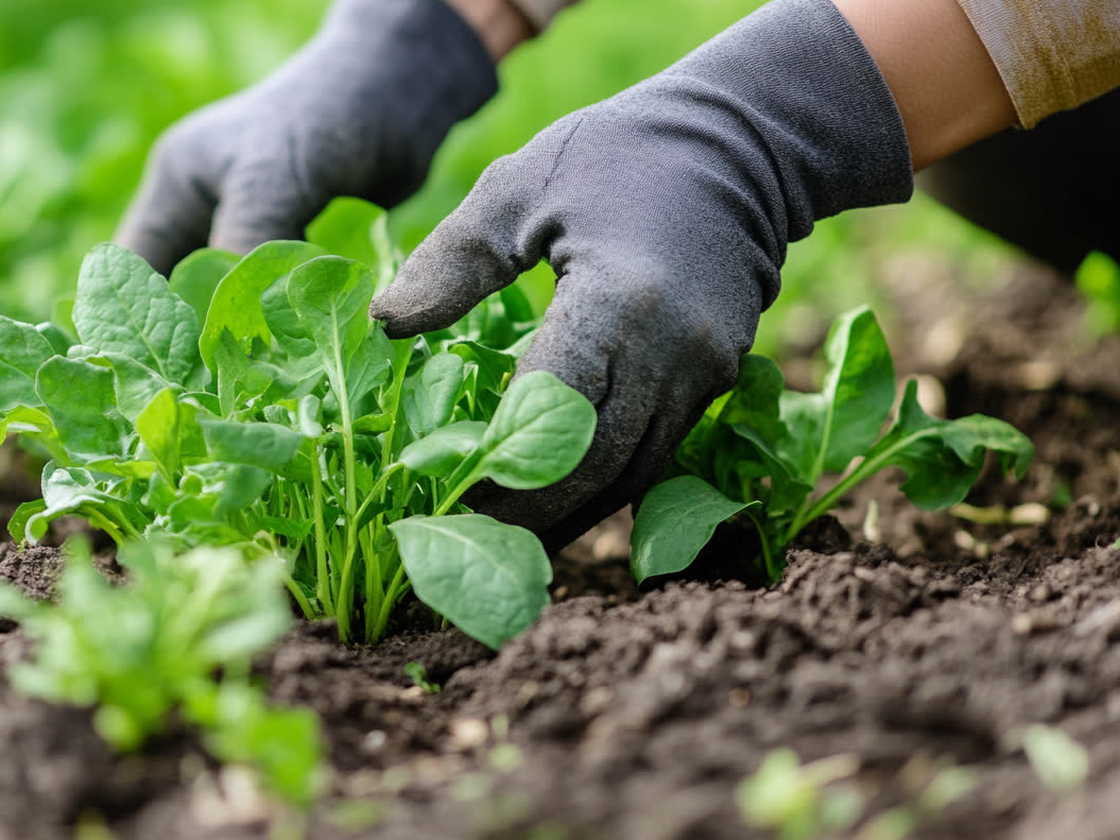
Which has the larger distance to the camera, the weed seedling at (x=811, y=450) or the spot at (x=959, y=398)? the spot at (x=959, y=398)
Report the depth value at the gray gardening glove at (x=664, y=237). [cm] 54.2 centimeters
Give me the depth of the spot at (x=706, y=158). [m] 0.562 meters
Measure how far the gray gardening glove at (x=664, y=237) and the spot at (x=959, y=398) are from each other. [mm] 309 millimeters
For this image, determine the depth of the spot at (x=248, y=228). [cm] 69.8 centimeters
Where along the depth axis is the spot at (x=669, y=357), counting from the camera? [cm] 53.3 centimeters
